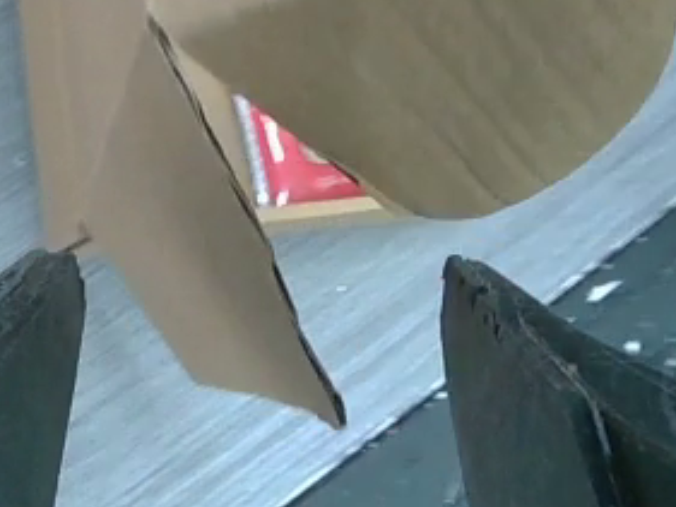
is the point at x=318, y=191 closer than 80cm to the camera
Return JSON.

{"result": true}

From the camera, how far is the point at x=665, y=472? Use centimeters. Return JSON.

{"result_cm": 7.0}

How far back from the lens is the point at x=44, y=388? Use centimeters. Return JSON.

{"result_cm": 12.2}

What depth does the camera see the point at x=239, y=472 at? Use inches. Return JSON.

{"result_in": 15.1}

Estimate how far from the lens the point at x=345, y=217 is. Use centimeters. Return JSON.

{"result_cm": 40.2}

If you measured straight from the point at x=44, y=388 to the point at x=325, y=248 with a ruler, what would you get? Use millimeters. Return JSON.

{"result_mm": 284}

